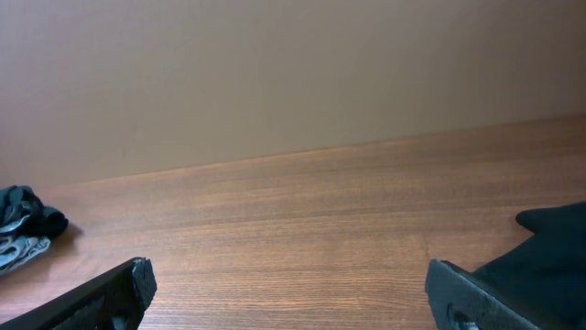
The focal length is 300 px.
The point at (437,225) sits 35.9 centimeters from the camera.
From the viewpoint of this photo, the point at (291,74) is 55.7 centimeters away.
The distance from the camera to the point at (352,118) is 58.5 centimeters.
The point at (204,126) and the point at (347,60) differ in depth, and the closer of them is the point at (347,60).
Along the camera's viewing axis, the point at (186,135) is 64.9 centimeters out.
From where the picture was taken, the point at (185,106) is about 61.6 centimeters away.
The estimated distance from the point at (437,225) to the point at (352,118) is 28.4 centimeters.
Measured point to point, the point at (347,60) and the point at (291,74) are 10.5 centimeters apart.
